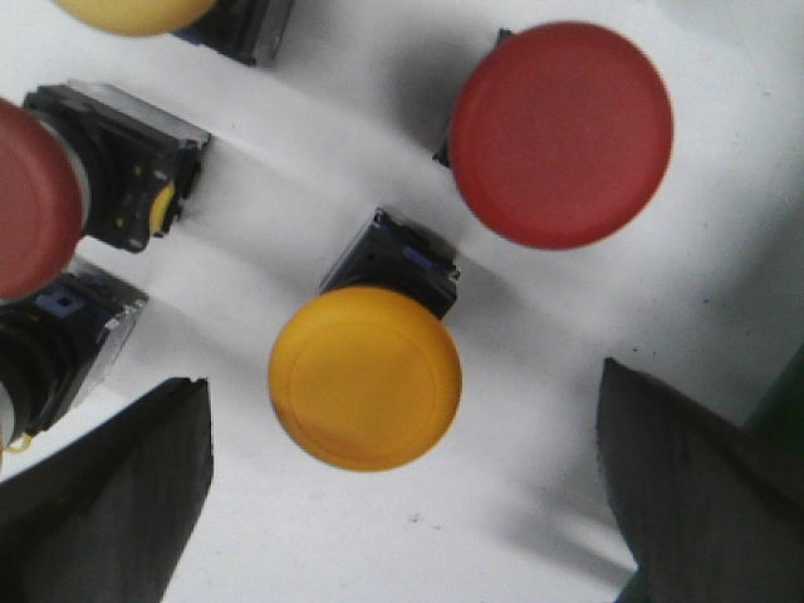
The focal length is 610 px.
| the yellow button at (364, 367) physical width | 3.7 centimetres |
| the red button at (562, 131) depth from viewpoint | 10.6 centimetres |
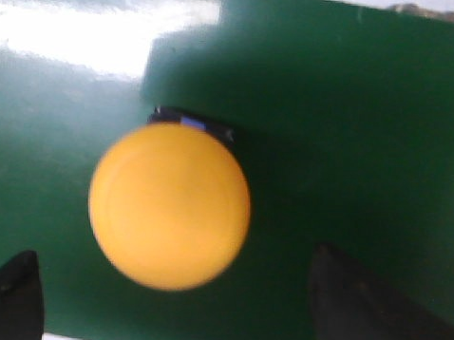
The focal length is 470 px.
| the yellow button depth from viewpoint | 11.7 centimetres |
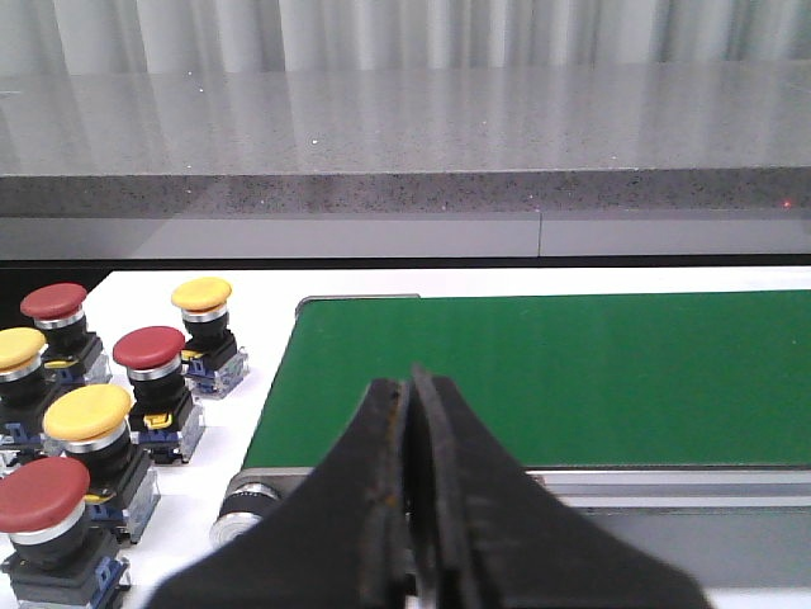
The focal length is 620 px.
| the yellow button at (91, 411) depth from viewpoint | 29.9 centimetres |
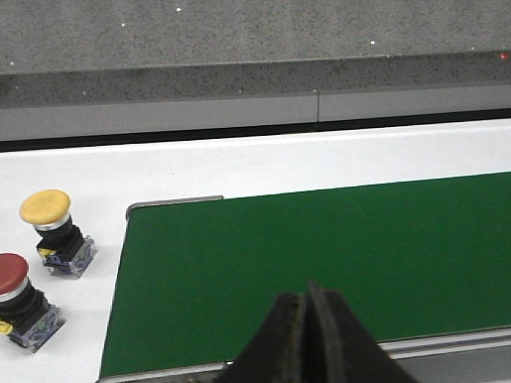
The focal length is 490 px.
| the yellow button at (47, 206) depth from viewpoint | 39.4 centimetres |
